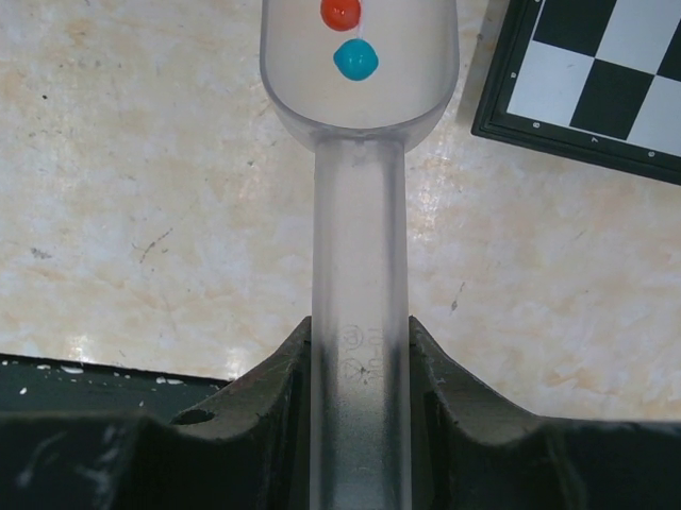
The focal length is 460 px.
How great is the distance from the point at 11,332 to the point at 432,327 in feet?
0.916

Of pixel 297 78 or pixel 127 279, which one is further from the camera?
pixel 127 279

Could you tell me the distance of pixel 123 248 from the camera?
0.292m

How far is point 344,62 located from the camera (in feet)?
0.406

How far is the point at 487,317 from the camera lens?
0.312 m

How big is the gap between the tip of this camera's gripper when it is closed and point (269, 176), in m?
0.150

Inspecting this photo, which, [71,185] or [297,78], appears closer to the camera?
[297,78]

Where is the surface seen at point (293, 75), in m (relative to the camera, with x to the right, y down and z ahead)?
(-0.013, -0.050, 0.129)

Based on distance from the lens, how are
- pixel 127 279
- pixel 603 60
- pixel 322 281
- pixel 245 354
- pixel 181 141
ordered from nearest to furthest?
pixel 322 281 < pixel 603 60 < pixel 181 141 < pixel 127 279 < pixel 245 354

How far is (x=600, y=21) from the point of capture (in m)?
0.219

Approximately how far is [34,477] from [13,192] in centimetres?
30.2

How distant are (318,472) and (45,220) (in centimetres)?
25.8

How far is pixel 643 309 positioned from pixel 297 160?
0.260 m

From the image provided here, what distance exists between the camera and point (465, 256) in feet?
0.963

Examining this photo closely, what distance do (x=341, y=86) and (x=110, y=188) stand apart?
20.3cm

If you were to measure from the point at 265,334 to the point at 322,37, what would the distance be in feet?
0.741

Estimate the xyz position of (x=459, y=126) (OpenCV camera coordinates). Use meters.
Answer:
(0.069, -0.074, 0.261)

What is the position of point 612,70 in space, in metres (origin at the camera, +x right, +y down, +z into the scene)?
(0.141, -0.096, 0.228)

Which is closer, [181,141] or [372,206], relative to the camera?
[372,206]

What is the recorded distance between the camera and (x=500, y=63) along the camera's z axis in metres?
0.230

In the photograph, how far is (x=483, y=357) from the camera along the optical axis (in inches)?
12.79

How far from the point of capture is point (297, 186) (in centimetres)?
27.6

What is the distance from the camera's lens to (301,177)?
0.274 m

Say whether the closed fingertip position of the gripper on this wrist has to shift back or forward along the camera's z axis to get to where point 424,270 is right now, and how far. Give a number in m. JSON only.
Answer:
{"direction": "forward", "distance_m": 0.149}

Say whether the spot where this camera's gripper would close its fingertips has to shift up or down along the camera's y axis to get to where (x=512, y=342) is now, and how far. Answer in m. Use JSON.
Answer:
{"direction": "down", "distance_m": 0.041}

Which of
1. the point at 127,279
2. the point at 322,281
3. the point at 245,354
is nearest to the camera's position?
the point at 322,281

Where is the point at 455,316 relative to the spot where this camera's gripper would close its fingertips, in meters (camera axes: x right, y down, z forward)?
(0.072, 0.021, 0.163)
